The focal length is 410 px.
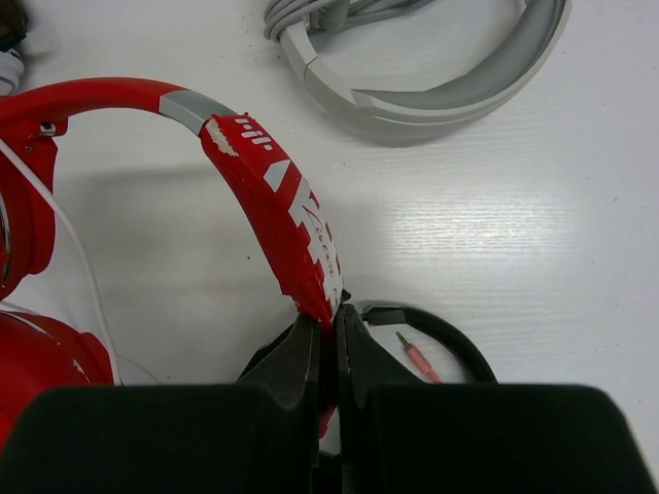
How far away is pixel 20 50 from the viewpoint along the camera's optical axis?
0.315 metres

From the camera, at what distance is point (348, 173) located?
30.0 cm

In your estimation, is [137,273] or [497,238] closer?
[497,238]

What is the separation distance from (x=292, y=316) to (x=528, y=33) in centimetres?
24.3

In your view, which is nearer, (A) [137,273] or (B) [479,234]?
(B) [479,234]

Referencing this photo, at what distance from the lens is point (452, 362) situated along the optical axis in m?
0.297

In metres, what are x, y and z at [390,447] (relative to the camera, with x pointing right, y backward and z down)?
(0.004, -0.031, 0.015)

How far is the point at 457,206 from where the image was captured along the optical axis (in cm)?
29.5

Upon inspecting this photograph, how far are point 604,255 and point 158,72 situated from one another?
0.359 metres

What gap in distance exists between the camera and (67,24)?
0.311m

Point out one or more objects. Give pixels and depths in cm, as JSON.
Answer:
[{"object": "red headband", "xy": [278, 196], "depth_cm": 11.1}]

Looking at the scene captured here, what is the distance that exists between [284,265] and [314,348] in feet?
0.093

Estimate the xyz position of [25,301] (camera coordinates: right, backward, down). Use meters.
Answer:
(-0.252, -0.324, 0.040)

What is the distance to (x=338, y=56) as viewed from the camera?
0.975 feet

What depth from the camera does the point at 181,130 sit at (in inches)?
12.12

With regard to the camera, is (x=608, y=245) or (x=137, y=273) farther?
(x=137, y=273)

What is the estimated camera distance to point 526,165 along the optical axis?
0.950 ft

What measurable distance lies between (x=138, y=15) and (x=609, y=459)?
0.381 metres
